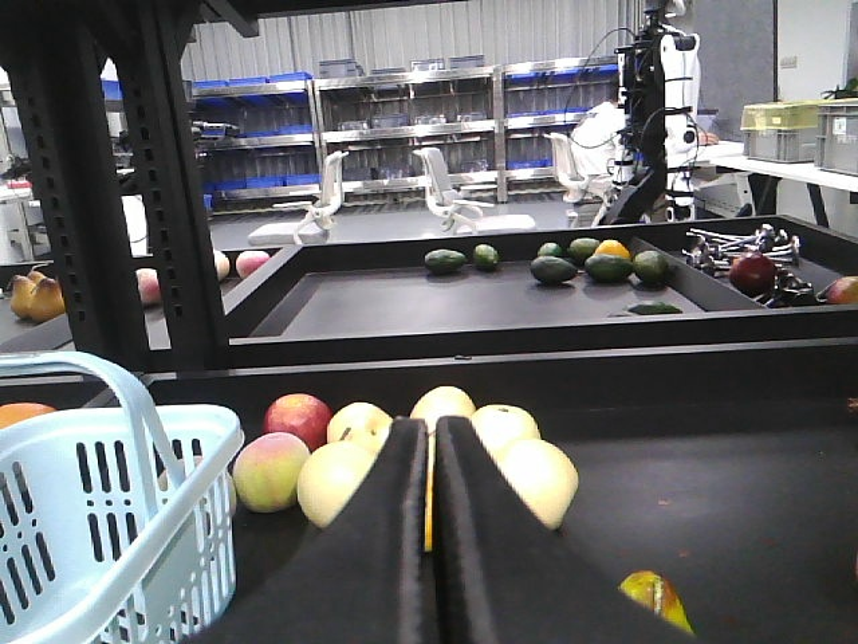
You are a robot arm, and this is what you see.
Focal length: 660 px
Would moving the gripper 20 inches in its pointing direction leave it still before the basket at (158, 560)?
no

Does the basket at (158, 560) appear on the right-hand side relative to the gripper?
no

